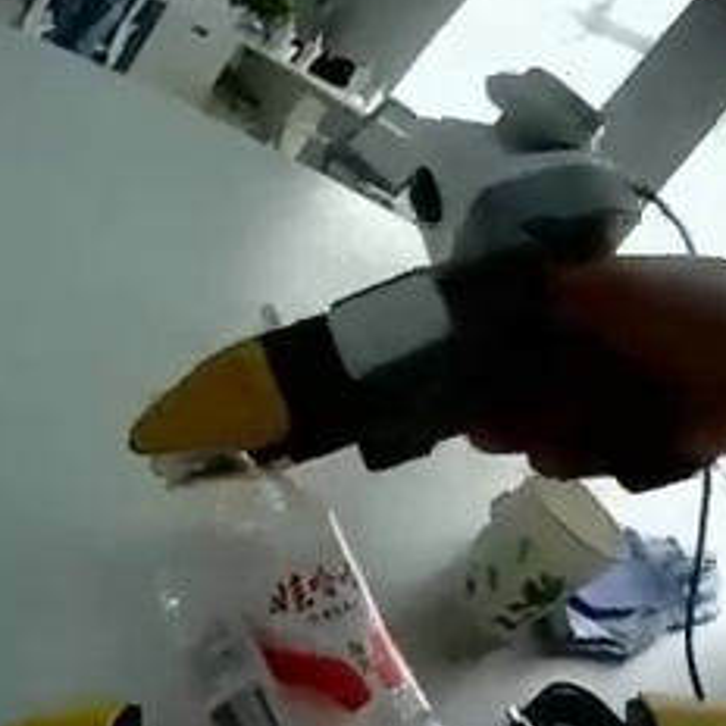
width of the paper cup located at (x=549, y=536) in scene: 2.3 inches
